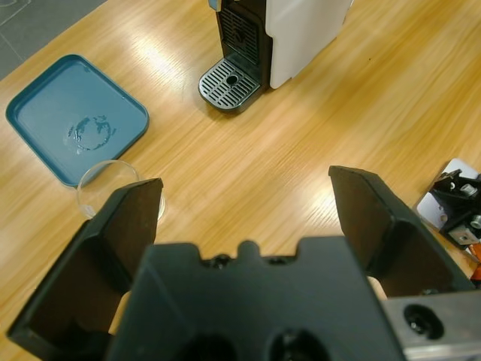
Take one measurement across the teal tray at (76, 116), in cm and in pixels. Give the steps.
True span ≈ 17.1 cm
Opposite edges: (36, 154), (115, 84)
Span in pixels = √((115 − 36)² + (154 − 84)²) = 106 px
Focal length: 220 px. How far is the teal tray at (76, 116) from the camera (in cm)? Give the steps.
Depth = focal length × true span / span in pixels = 220 × 17.1 / 106 = 35.5 cm
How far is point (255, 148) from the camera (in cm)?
34.8
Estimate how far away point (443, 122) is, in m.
0.345
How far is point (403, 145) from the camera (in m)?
0.338
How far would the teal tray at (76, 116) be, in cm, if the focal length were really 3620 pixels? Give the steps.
Depth = focal length × true span / span in pixels = 3620 × 17.1 / 106 = 584.0 cm
